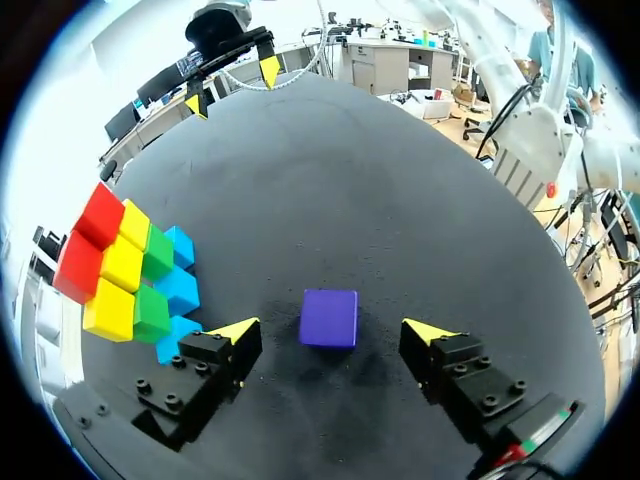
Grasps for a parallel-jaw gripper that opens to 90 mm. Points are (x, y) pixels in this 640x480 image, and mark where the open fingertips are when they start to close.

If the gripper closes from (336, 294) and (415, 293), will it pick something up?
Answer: No

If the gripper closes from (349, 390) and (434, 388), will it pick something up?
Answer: No

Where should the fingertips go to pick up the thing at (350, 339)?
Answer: [[293, 322], [375, 325]]

